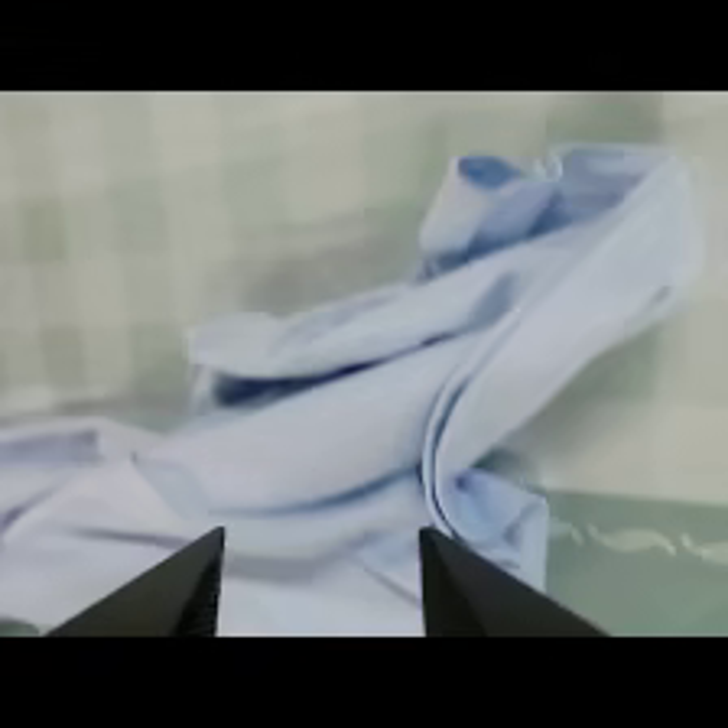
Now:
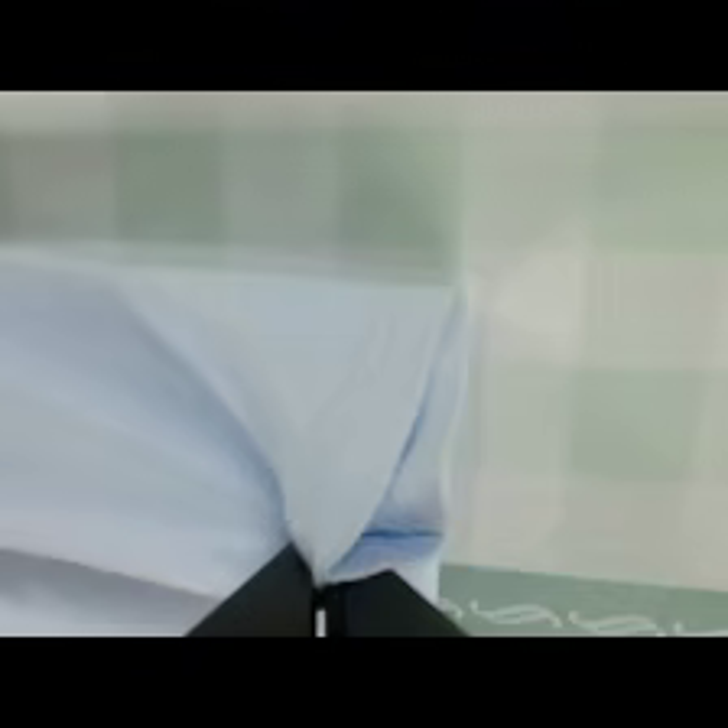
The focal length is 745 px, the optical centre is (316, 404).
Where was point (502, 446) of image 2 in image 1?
[720, 364]
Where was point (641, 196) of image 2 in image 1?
out of view
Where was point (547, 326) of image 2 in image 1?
out of view
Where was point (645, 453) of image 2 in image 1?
out of view
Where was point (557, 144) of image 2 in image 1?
out of view
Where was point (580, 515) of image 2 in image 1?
out of view
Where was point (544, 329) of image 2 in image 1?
out of view
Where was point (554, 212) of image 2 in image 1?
out of view
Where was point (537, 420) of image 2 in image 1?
out of view
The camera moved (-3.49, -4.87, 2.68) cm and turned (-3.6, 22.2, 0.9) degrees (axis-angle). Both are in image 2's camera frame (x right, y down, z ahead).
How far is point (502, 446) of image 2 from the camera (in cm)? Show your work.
Match in image 1: (720, 364)
Lens distortion: small
Without the rotation = (720, 364) rotated by (3.6, -22.2, -0.9) degrees = (398, 320)
Disparity in y = 320 - 446 = -126 px
Pixels from centre = 320 - 404 = -84 px
Depth = (focal length × move down - pixels from centre × move ahead) / disparity = (745 × (-4.87) - (-84) × 2.68) / (-126) = (-3628.15 - (-225.12)) / (-126) = -3403.03 / (-126) = 27.0 cm
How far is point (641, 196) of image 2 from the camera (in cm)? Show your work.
Match in image 1: out of view, so can't triangulate
Depth ≈ 23.7 cm
